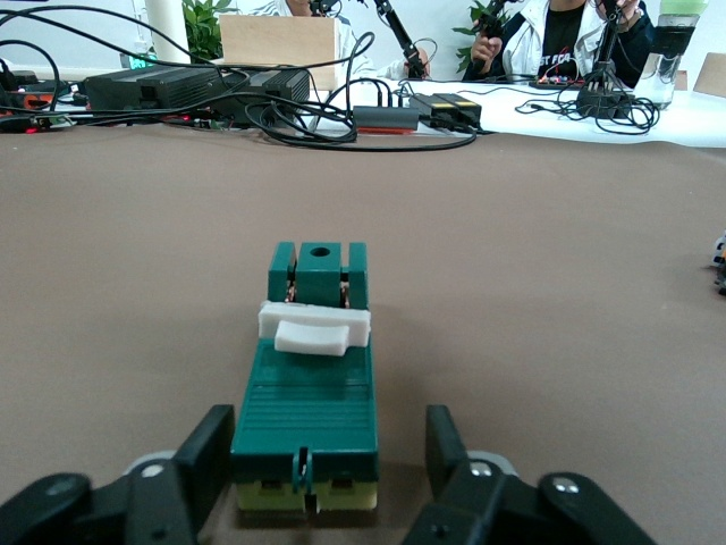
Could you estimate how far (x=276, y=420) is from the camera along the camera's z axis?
5.39 inches

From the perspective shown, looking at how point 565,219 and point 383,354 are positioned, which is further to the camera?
point 565,219

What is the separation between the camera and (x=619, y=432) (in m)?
0.17

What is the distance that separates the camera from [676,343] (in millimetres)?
222

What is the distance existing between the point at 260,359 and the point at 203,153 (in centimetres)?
41.0

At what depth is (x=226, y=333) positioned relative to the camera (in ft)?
0.72

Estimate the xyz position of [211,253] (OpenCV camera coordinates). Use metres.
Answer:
(-0.103, -0.016, 0.293)

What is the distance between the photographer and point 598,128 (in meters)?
0.73

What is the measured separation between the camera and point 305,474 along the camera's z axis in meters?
0.13

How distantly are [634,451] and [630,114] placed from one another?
2.733 ft

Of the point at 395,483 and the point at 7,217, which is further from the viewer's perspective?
the point at 7,217

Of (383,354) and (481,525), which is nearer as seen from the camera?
(481,525)

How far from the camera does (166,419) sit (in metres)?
0.17

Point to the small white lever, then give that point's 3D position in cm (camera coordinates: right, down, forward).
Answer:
[314, 328], at (-1.8, 1.7, 15.0)

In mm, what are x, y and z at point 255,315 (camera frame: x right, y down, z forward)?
(-59, 20, 236)

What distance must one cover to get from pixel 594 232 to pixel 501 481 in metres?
0.29

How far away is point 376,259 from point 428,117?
1.428 ft

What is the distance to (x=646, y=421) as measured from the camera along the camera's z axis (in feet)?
0.58
